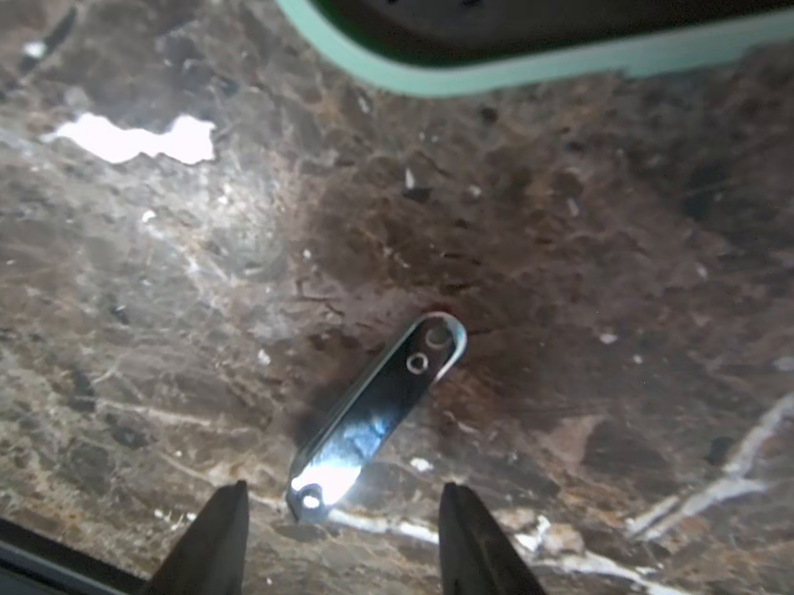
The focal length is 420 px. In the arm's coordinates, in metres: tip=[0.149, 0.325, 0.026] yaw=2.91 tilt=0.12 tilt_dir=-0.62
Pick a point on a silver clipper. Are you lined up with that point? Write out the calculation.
Silver clipper: pixel (381, 410)
Spot straight below the gripper: (346, 485)
Gap right in the image ≈ 0.007 m
Gap up in the image ≈ 0.018 m
Image right, in the arm's axes = (cos(yaw), sin(yaw)) = (cos(2.91), sin(2.91)) = (-0.973, 0.230)
Image up, in the arm's axes = (-sin(yaw), cos(yaw)) = (-0.230, -0.973)
Move = gap right × image right + gap up × image up = 0.007 × (-0.973, 0.230) + 0.018 × (-0.230, -0.973) = (-0.011, -0.016) m
Target = tip + move = (0.149, 0.325) + (-0.011, -0.016) = (0.138, 0.309) m
Length of the move = √((-0.011)² + (-0.016)²) = 0.019 m
Lined up (within 0.02 m)? 0.019 < 0.02, so yes
